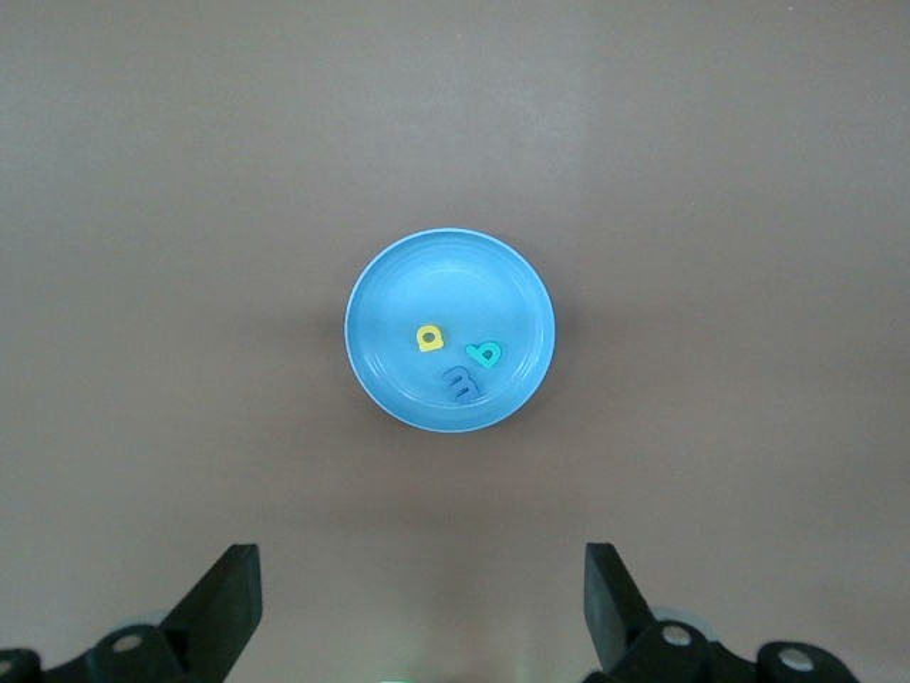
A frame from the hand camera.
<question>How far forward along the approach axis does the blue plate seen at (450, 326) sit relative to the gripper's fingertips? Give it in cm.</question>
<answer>38 centimeters</answer>
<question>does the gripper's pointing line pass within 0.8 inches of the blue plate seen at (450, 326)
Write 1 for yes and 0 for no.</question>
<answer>0</answer>
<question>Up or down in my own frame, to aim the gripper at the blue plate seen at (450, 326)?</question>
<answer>up</answer>
